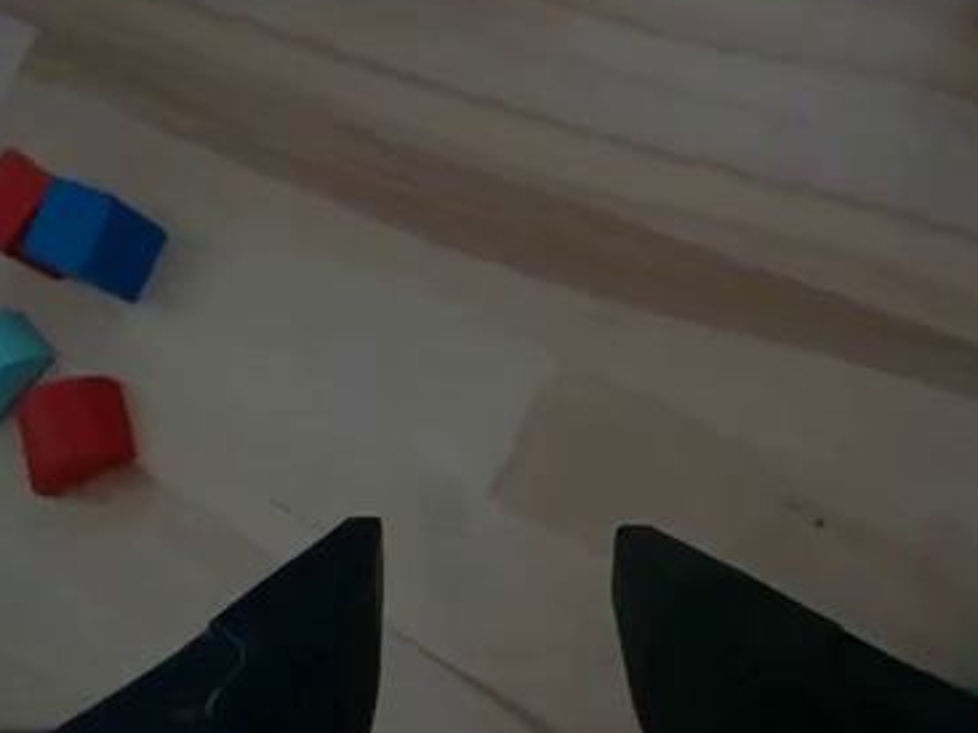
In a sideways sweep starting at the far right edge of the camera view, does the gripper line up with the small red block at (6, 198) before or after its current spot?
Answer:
after
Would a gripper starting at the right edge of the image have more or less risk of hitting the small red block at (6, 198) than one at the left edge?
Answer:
less
